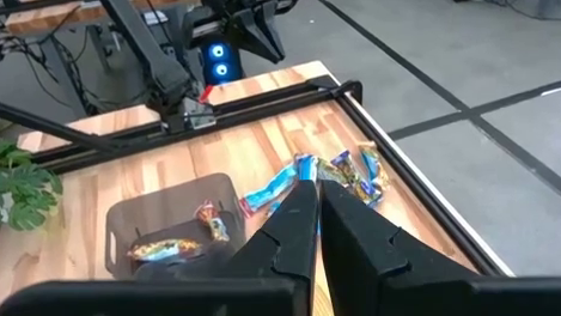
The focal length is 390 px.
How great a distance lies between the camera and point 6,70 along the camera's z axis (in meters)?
2.769

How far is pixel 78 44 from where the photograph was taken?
2342 mm

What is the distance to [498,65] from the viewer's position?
2.513m

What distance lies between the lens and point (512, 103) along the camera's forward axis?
2.199 meters

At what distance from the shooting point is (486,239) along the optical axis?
156.4 cm

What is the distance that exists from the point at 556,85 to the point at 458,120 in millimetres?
744

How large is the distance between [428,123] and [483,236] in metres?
0.758

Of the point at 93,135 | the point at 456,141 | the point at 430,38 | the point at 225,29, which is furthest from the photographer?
the point at 430,38

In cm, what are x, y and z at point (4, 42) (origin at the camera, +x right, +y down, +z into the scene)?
(-115.7, -48.4, 160.8)

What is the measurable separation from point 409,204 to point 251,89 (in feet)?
1.606

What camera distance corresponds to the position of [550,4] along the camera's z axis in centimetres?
288.4

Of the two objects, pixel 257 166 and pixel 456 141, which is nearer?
pixel 257 166

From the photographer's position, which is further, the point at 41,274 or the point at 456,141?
the point at 456,141

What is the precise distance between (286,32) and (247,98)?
243.9cm

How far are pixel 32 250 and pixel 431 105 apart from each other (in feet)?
6.919

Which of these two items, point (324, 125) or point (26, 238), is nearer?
point (26, 238)

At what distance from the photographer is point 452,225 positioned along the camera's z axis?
2.012 feet

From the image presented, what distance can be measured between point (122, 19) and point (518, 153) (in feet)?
6.262

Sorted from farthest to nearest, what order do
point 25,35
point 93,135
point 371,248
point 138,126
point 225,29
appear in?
point 25,35 → point 138,126 → point 93,135 → point 225,29 → point 371,248

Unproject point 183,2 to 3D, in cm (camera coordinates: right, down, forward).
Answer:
(-40.8, -65.4, 160.9)

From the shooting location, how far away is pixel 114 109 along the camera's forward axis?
6.759 feet

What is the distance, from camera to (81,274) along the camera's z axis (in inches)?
24.49

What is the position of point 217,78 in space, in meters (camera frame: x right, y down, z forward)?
(-0.363, -0.460, 2.226)
